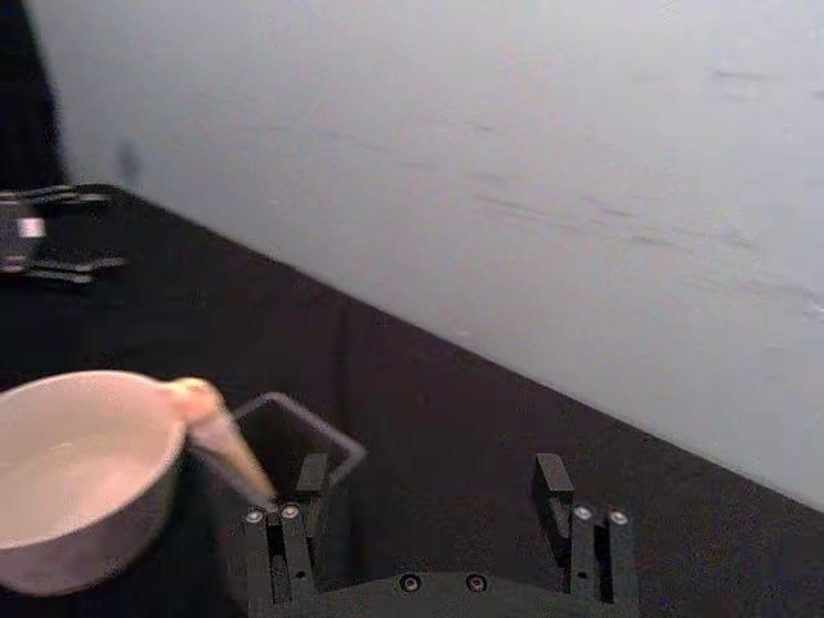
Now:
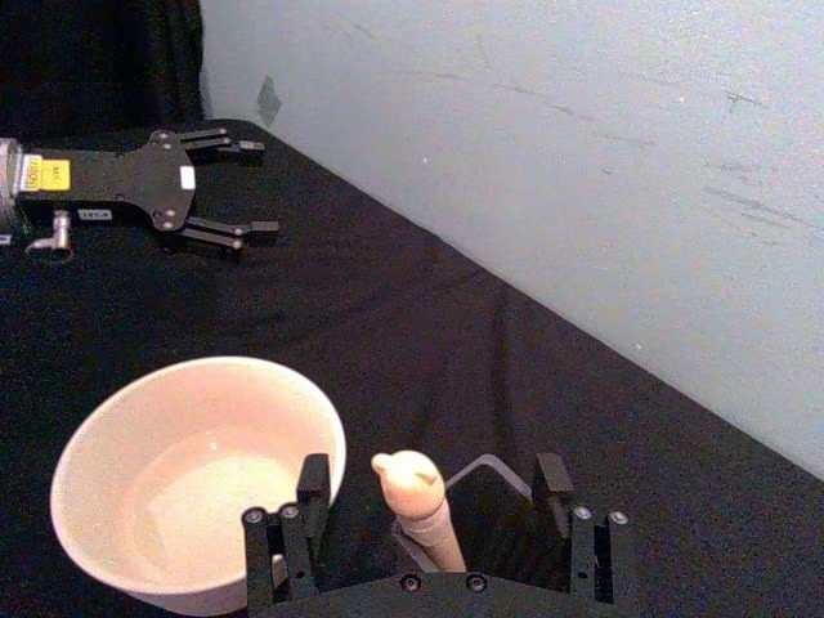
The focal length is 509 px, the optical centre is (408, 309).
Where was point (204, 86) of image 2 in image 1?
[62, 153]
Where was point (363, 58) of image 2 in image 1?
[208, 118]
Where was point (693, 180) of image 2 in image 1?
[466, 191]
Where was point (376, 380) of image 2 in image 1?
[226, 384]
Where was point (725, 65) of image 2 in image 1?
[468, 104]
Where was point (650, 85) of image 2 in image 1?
[424, 122]
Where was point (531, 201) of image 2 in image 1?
[358, 225]
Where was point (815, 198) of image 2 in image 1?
[542, 195]
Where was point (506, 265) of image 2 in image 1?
[349, 283]
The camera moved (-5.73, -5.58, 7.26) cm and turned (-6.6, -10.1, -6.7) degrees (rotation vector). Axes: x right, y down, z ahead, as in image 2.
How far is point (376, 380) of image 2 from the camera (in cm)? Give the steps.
Match in image 1: (226, 384)
Lens distortion: small
With the camera's turn undone = (226, 384) rotated by (6.6, 10.1, 6.7) degrees = (319, 307)
Parallax in y = 307 - 380 = -73 px
Pixels from centre = 307 - 309 = -2 px
Depth = (focal length * move down - pixels from centre * move ahead) / parallax = (509 * (-5.58) - (-2) * 7.26) / (-73) = (-2840.22 - (-14.52)) / (-73) = -2825.7 / (-73) = 38.7 cm
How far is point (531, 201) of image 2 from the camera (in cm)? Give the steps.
Match in image 1: (358, 225)
Lens distortion: small
With the camera's turn undone = (358, 225) rotated by (6.6, 10.1, 6.7) degrees = (462, 163)
Parallax in x = 462 - 531 = -69 px
Pixels from centre = 462 - 408 = 54 px
Depth = (focal length * move right - pixels from centre * move ahead) / parallax = (509 * (-5.73) - 54 * 7.26) / (-69) = (-2916.57 - 392.04) / (-69) = -3308.61 / (-69) = 48.0 cm
